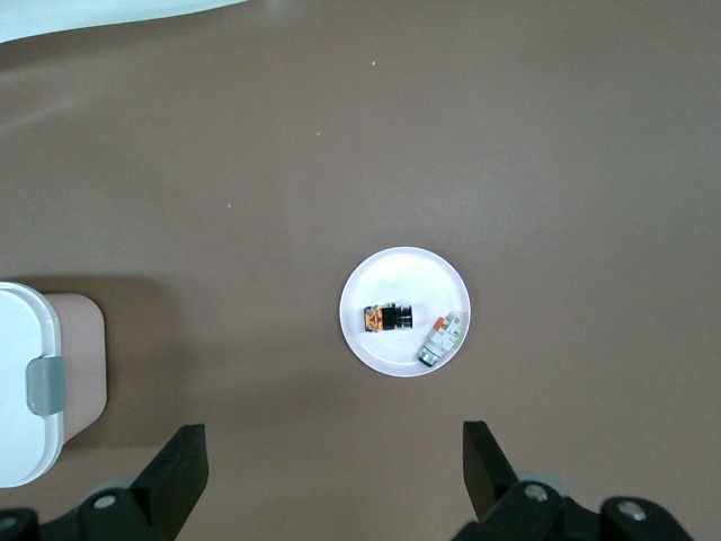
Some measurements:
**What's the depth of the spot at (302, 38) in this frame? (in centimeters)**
Approximately 62.8 cm

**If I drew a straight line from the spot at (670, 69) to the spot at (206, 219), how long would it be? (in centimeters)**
Approximately 69.9 cm

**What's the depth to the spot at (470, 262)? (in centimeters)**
Approximately 62.9 cm

